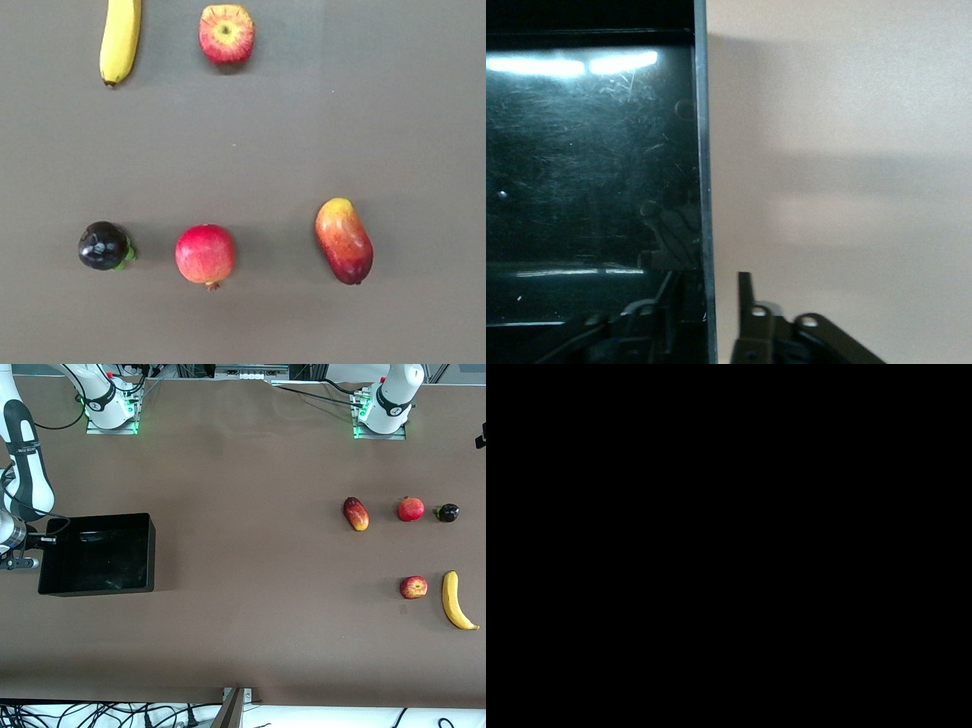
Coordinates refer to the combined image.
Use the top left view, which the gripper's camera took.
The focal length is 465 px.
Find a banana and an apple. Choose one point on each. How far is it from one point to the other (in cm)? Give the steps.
Banana: at (123, 19), depth ≈ 52.6 cm
Apple: at (227, 36), depth ≈ 51.5 cm
Difference in the image plane ≈ 12.4 cm
Depth difference = 52.6 - 51.5 = 1.1 cm
Total distance = √(difference in the image plane² + depth difference²) = √(12.4² + 1.1²) = 12.4 cm
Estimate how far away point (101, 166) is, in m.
0.597
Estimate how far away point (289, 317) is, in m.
0.684
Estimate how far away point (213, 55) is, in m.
0.523
